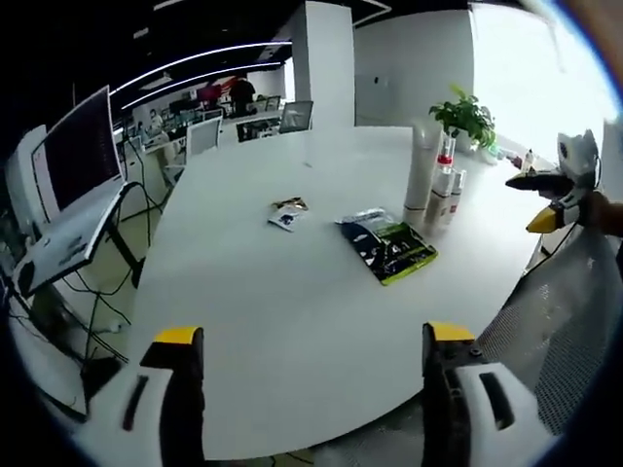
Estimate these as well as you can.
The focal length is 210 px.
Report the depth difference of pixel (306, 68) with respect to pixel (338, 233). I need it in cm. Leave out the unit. 183
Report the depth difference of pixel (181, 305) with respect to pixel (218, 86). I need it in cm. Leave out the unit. -287
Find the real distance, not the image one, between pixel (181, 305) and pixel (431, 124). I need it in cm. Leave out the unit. 46
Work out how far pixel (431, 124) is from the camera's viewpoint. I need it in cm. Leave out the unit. 25
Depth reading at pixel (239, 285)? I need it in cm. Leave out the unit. 26
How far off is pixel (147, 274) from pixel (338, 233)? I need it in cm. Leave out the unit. 36
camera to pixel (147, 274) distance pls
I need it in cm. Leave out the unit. 27
